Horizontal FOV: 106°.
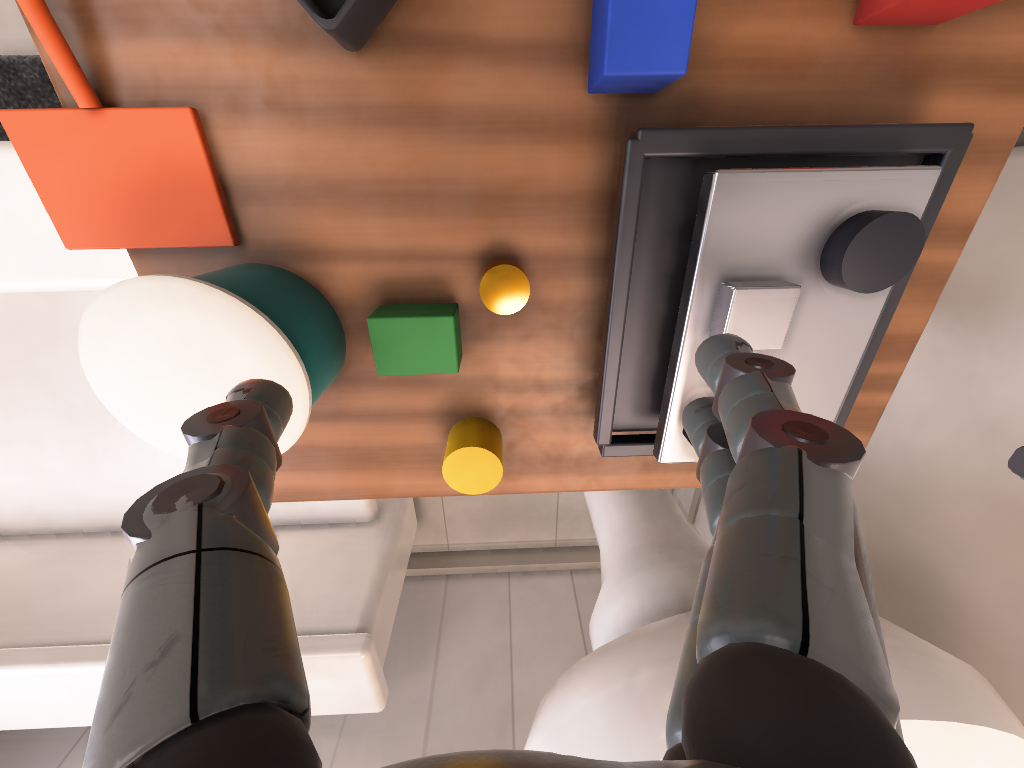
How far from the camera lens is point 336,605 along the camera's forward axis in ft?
3.283

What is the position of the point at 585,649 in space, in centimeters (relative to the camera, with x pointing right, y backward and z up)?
(24.9, -129.6, -89.9)

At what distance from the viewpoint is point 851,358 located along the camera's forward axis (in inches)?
11.25

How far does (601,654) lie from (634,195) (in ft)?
1.606

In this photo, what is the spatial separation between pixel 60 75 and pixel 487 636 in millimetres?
1551

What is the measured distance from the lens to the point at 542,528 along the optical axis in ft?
5.149

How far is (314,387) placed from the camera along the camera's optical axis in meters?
0.288

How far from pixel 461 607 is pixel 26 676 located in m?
1.086

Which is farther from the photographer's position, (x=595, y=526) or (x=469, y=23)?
(x=595, y=526)

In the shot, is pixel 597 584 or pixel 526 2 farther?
pixel 597 584

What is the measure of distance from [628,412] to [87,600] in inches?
59.73

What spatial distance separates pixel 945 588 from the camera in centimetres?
57.0

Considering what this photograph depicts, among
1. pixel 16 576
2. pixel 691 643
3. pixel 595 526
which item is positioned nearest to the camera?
pixel 691 643

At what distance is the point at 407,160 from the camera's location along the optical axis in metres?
0.283

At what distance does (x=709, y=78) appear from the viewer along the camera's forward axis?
0.267 metres

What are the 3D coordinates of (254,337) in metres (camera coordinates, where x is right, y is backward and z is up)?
(-0.159, -0.236, 0.029)

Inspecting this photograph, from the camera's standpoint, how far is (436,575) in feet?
5.101

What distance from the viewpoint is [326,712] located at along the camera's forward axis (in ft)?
3.206

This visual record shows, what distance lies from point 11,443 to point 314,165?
1524 millimetres

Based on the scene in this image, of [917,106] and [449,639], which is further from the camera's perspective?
[449,639]

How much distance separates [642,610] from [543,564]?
41.42 inches

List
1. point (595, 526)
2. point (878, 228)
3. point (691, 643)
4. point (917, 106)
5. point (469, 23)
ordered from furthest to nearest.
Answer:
point (595, 526) → point (917, 106) → point (469, 23) → point (878, 228) → point (691, 643)

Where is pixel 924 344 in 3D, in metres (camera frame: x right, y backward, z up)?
(0.635, -0.589, 0.061)
